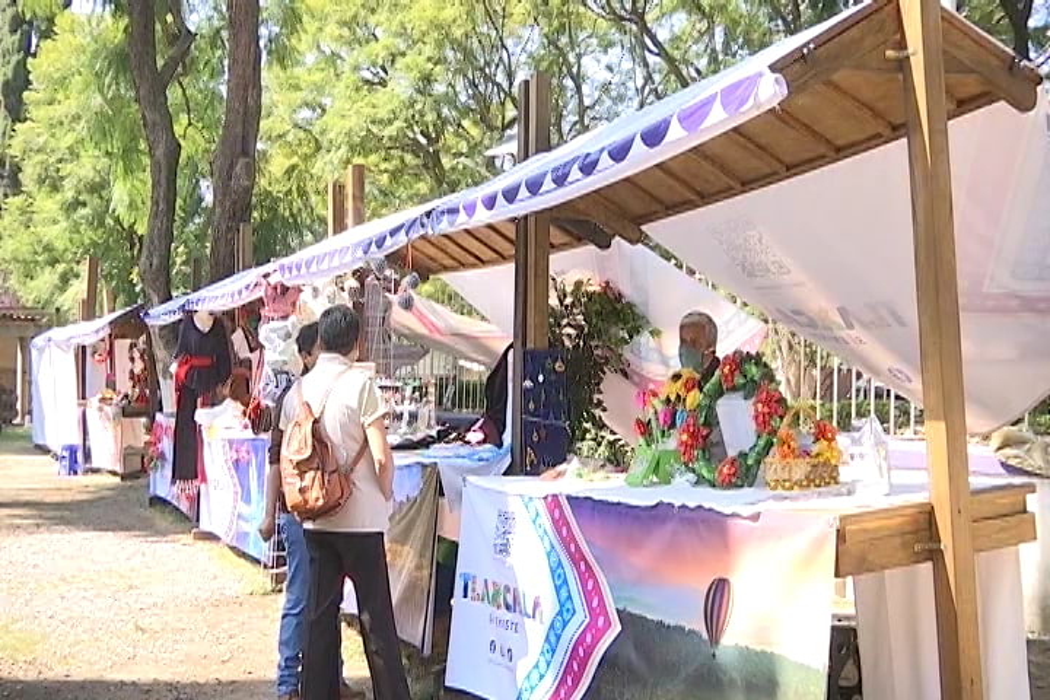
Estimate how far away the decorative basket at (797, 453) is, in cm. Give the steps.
Opposite edges: (801, 405), (801, 489)
Physical span ~ 26.2 cm
Span in the image = 489 - 405 = 84 px
Focal length ~ 1130 px
Distance = focal length * physical span / span in the image = 1130 * 26.2 / 84 = 352.5 cm
